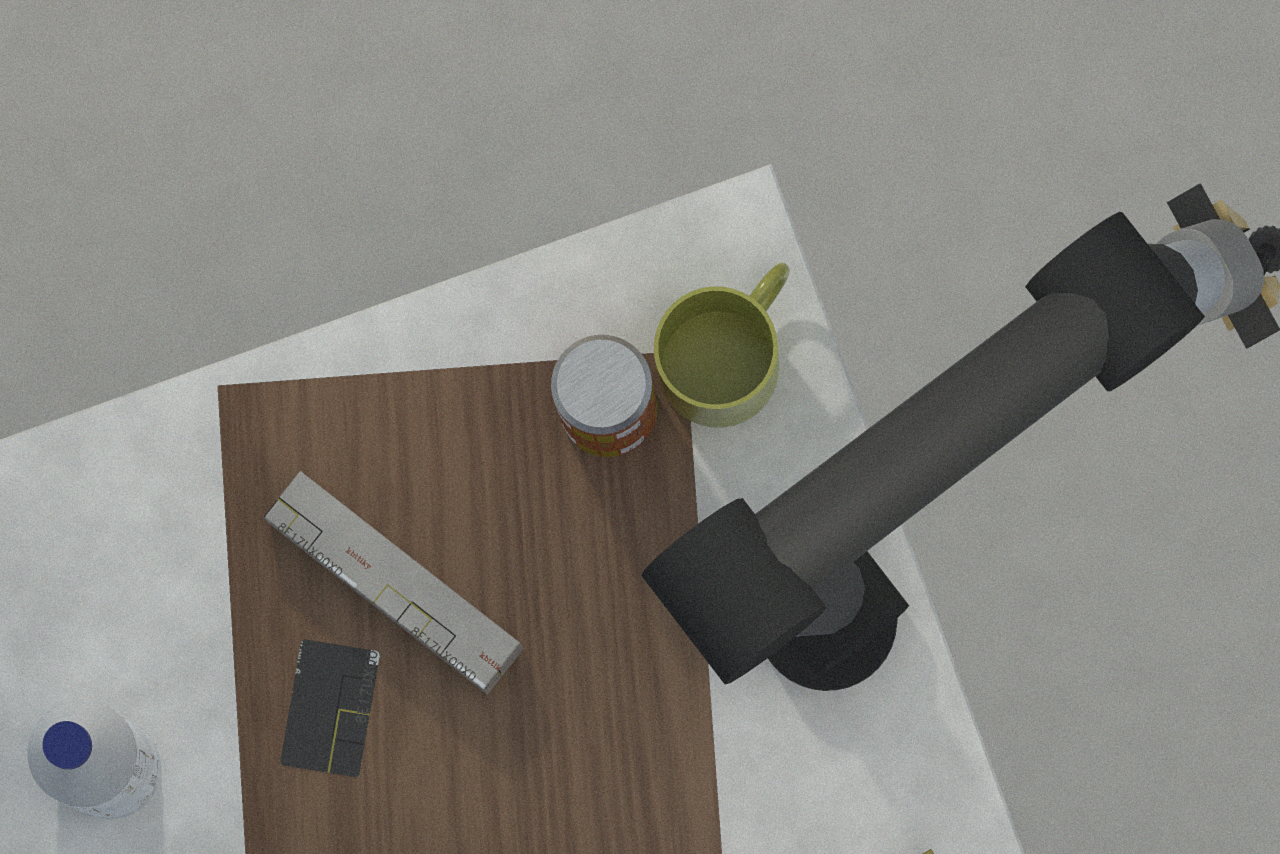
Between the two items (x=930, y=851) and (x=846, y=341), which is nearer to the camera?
(x=930, y=851)

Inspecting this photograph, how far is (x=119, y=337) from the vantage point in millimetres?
4332

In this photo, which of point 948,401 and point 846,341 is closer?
point 948,401

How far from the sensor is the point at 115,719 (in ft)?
11.033

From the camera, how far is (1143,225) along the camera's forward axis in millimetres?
4315

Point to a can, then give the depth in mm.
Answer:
(604, 395), 3411 mm

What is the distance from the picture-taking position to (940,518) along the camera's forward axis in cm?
428.8

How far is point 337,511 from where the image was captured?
348.5 centimetres

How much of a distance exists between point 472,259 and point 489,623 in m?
0.902

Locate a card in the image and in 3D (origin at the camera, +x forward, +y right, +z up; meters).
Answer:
[330,708], at (3.510, -0.208, -0.189)

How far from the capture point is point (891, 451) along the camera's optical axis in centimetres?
295.2

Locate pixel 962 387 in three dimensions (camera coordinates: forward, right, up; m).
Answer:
(2.976, 0.184, 0.023)

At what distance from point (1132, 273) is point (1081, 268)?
1.17 inches

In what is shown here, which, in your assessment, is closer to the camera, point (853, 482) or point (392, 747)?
point (853, 482)

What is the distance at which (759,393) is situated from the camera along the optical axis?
3.450 meters

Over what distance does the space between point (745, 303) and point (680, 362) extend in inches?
3.36

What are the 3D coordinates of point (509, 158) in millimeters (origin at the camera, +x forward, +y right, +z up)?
(4341, -108, 223)

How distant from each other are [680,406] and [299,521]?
26.6cm

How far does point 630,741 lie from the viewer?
3501mm
